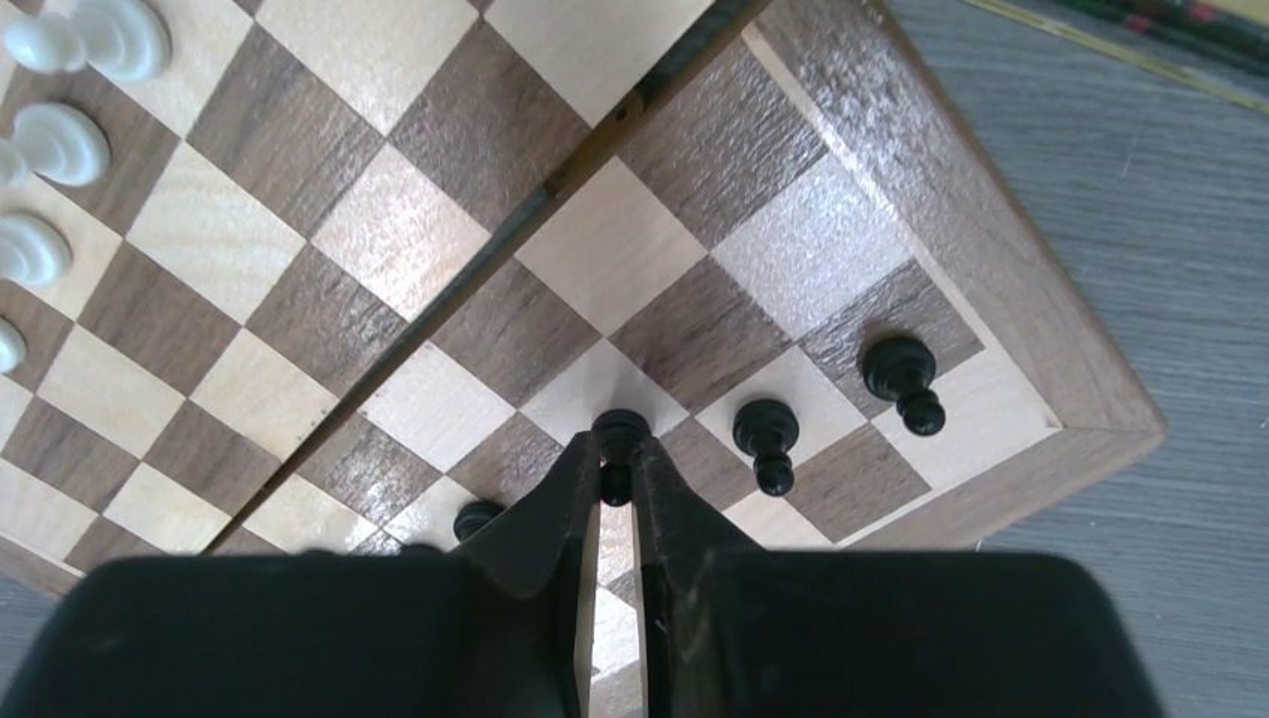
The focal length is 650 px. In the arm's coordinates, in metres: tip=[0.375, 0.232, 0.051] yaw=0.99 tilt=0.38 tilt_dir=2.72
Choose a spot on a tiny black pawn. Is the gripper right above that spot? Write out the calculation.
Tiny black pawn: at (618, 427)
Spot straight below the gripper: (617, 417)
Gap right in the picture ≈ 0.001 m
Gap up in the picture ≈ -0.001 m
Picture right, in the arm's axes = (cos(yaw), sin(yaw)) = (cos(0.99), sin(0.99)) = (0.549, 0.836)
Picture up, in the arm's axes = (-sin(yaw), cos(yaw)) = (-0.836, 0.549)
Move = gap right × picture right + gap up × picture up = 0.001 × (0.549, 0.836) + (-0.001) × (-0.836, 0.549) = (0.001, 0.000) m
Target = tip + move = (0.375, 0.232) + (0.001, 0.000) = (0.376, 0.232) m
Distance to move = √(0.001² + 0.000²) = 0.001 m
Lined up (within 0.02 m)? 0.001 < 0.02, so yes
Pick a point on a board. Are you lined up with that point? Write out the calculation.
Board: at (799, 225)
Spot straight below the gripper: (617, 417)
Gap right in the picture ≈ 0.038 m
Gap up in the picture ≈ 0.050 m
Picture right, in the arm's axes = (cos(yaw), sin(yaw)) = (cos(0.99), sin(0.99)) = (0.549, 0.836)
Picture up, in the arm's axes = (-sin(yaw), cos(yaw)) = (-0.836, 0.549)
Move = gap right × picture right + gap up × picture up = 0.038 × (0.549, 0.836) + 0.050 × (-0.836, 0.549) = (-0.021, 0.059) m
Target = tip + move = (0.375, 0.232) + (-0.021, 0.059) = (0.354, 0.291) m
Distance to move = √((-0.021)² + 0.059²) = 0.063 m
Lined up (within 0.02 m)? 0.063 ≥ 0.02, so no
